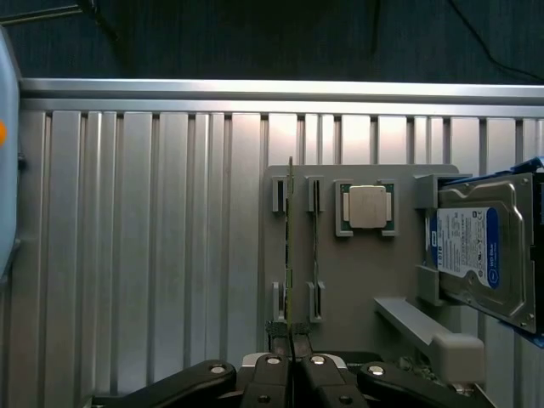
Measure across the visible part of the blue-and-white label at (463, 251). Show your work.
Actual span: about 5.7 cm
Endpoints: (463, 208), (463, 276)
Apparent span = 276 - 208 = 68 px
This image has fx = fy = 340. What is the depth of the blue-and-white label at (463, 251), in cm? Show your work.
Depth = focal length * actual span / apparent span = 340 * 5.7 / 68 = 28.5 cm
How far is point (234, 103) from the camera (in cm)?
36.4
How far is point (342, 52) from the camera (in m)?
1.224
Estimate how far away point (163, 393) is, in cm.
8.5
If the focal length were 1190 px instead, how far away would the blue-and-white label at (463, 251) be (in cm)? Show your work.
Depth = focal length * actual span / apparent span = 1190 * 5.7 / 68 = 99.8 cm
